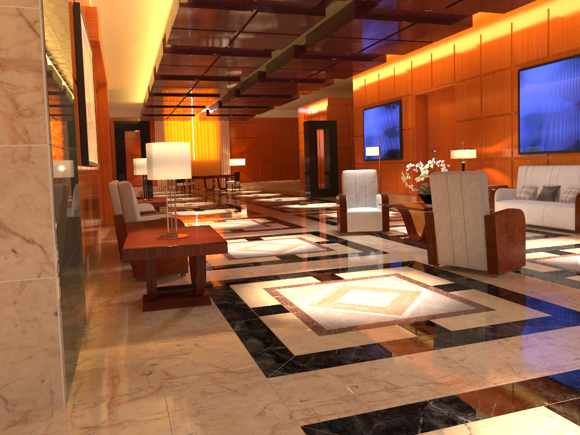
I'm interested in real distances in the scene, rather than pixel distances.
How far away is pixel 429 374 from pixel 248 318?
1434 mm

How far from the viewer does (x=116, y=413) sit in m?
2.21

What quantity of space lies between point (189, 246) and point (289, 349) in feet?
3.55

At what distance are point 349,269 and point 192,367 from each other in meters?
2.65

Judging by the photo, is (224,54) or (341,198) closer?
(341,198)

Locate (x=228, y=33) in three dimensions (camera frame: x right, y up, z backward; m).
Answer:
(-1.01, 2.71, -8.28)

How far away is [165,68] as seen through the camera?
11.0m

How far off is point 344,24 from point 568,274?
17.1 ft

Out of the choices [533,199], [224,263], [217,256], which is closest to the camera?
[224,263]

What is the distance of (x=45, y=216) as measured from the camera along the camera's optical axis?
2.25 metres

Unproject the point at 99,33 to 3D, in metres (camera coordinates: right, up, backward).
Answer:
(-2.57, 2.22, -6.80)

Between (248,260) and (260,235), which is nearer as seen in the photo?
(248,260)

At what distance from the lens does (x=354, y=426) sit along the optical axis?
2.04 meters

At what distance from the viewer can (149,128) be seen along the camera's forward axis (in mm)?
14578

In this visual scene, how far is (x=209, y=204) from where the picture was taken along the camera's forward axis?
1471 cm

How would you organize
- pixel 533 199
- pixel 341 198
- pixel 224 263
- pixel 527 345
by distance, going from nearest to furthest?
pixel 527 345 → pixel 224 263 → pixel 341 198 → pixel 533 199

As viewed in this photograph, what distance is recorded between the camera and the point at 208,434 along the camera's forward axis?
2.02m

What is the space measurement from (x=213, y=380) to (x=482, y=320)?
185cm

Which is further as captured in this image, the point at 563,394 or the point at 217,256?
the point at 217,256

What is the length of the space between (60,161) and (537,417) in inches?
98.1

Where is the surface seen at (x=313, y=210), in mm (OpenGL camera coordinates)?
(553, -306, -11803)

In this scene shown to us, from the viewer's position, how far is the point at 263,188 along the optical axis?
78.8ft

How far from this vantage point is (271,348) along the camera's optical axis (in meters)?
2.95
